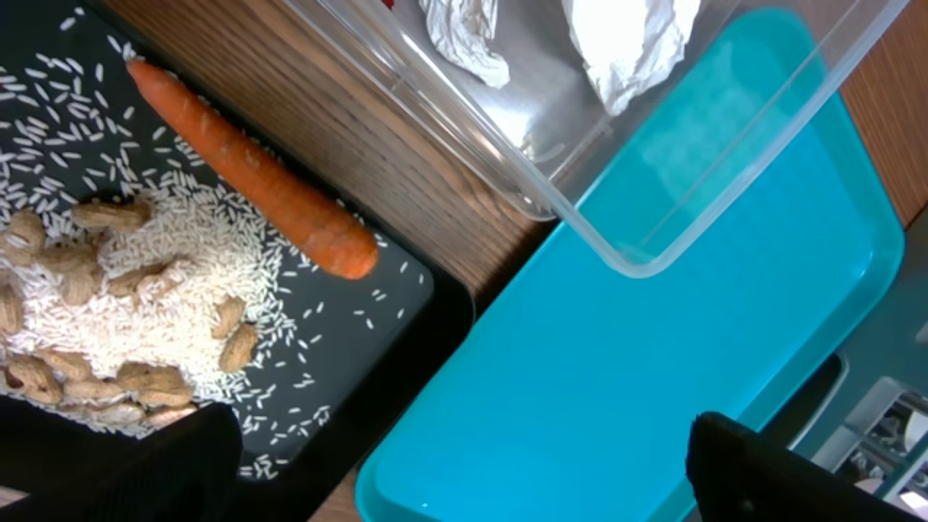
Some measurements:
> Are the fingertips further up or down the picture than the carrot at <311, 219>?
down
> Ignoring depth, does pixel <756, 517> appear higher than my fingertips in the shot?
no
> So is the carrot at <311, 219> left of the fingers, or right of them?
left
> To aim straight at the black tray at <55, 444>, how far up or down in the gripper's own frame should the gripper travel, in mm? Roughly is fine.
down by 107
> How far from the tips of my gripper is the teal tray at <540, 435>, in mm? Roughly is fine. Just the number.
269
